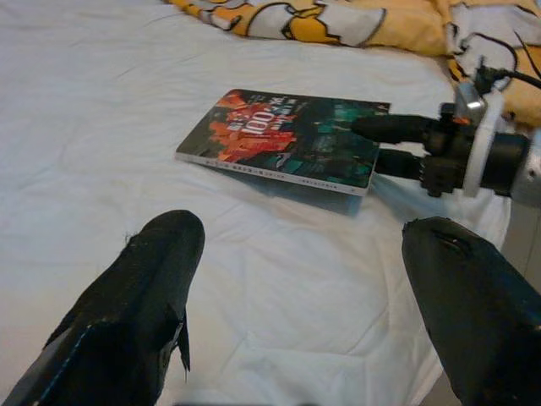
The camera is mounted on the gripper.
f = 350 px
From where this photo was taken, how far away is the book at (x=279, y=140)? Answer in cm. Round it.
About 35 centimetres.

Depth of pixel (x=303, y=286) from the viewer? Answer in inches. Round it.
About 11 inches.

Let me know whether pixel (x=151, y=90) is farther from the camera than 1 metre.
Nope.

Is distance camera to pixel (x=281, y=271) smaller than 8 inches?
Nope.

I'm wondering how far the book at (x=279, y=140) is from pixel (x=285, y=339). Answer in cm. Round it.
About 20 centimetres.

